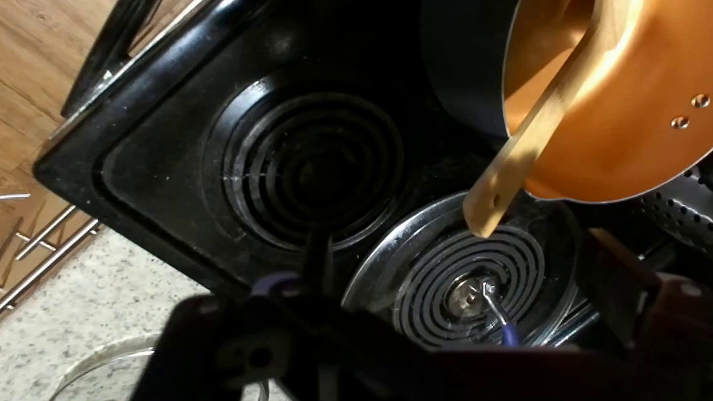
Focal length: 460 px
Along the camera's viewing axis, the spot at column 615, row 314 is 13.5 centimetres out.
In this image, the depth of the spot at column 50, row 222 is roughly 59.5 centimetres.
From the camera's viewpoint, the farther of the spot at column 50, row 233 and the spot at column 471, row 91 is the spot at column 50, row 233.
